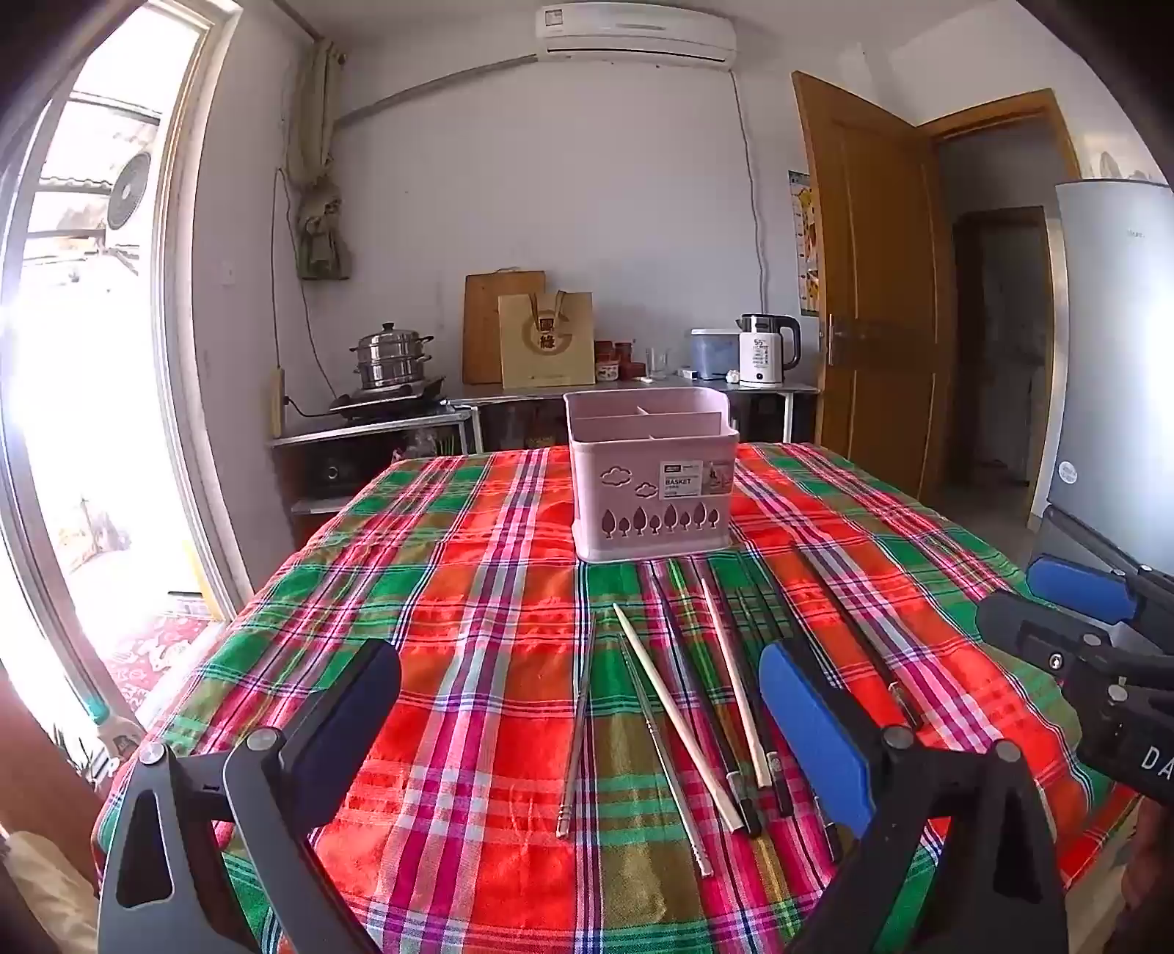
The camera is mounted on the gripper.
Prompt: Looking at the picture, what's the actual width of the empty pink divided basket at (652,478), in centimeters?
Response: 14.3

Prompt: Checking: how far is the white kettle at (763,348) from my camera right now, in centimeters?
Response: 126.7

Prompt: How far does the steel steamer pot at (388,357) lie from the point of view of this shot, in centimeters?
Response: 134.3

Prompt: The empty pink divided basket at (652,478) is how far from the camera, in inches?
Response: 15.0

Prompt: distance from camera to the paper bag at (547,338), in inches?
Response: 55.5

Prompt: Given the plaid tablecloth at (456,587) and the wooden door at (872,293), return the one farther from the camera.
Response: wooden door

